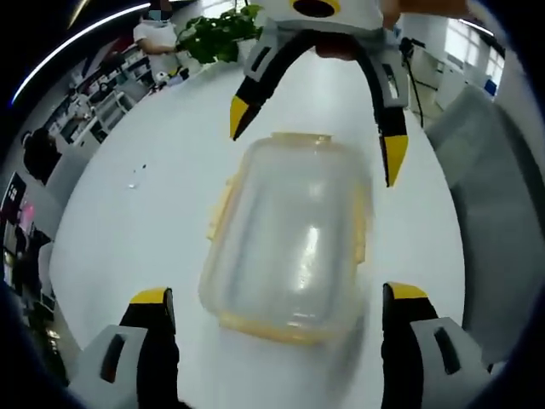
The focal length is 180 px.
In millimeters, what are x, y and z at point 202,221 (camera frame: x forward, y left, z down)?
(224, 98, 22)

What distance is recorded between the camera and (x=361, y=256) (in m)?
0.17

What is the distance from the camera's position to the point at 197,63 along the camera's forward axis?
61.1 centimetres

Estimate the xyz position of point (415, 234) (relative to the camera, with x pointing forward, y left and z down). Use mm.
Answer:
(176, -175, 37)

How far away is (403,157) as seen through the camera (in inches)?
4.67

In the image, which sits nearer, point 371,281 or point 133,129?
point 371,281

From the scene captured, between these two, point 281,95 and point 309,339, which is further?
point 281,95

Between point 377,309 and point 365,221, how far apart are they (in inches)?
4.05

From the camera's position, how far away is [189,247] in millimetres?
208

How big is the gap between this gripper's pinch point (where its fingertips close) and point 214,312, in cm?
10.0

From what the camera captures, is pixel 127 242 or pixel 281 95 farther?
pixel 281 95

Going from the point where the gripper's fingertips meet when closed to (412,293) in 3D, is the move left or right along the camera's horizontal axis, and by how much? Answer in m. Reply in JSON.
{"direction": "right", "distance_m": 0.081}

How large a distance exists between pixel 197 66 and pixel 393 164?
956 mm

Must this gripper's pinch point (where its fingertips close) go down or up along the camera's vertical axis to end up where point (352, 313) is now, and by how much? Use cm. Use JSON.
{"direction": "down", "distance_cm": 5.9}

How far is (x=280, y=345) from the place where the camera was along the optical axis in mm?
142

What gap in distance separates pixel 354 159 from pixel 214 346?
0.30 m

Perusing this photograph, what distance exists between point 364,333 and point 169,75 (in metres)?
1.17

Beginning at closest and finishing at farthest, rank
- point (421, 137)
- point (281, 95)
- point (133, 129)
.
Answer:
point (421, 137) → point (281, 95) → point (133, 129)

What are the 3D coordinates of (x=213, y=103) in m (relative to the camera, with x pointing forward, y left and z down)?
(0.396, 0.165, -0.265)

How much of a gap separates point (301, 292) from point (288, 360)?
77mm

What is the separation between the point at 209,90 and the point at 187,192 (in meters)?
0.41

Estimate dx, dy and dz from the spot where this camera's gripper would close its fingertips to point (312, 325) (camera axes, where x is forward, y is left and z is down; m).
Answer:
(0.022, -0.037, 0.066)

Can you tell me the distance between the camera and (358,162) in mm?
239

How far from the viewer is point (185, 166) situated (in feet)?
0.93

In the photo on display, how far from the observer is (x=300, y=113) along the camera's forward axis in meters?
0.32

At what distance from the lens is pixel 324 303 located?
0.16m

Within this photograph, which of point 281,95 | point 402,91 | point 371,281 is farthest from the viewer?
point 281,95
